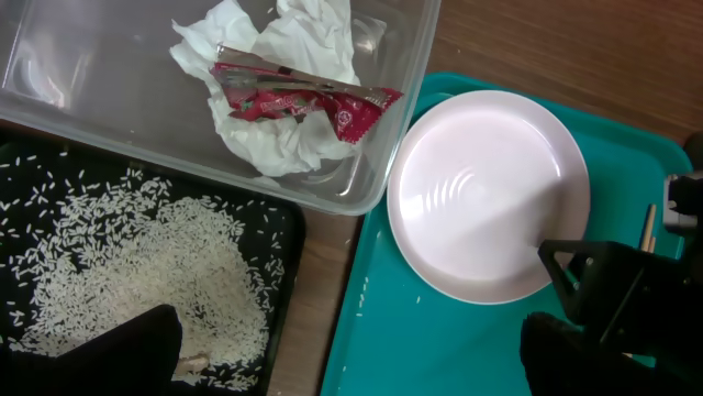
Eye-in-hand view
fingers to the teal tray at (x=431, y=347) how far
Report lengths in centimeters. Use a full sentence.
Answer: The teal tray at (x=431, y=347) lies roughly 26.3 cm from the fingertips.
Please give the horizontal and the vertical move that line up the jaws with the red wrapper at (x=271, y=91). Report lengths in centimeters. Use a full sentence.
Answer: For a straight-on approach to the red wrapper at (x=271, y=91), shift the end effector 5.7 cm to the left and 2.9 cm up.
What is the Euclidean distance from the gripper fingertips to the black tray at (x=103, y=164), in centimeters? Use a full sentence.
Answer: The straight-line distance between the gripper tips and the black tray at (x=103, y=164) is 29.4 cm.
Teleop check — nudging the hand 43 cm forward, would it still be short of the red wrapper at (x=271, y=91)?
Answer: No
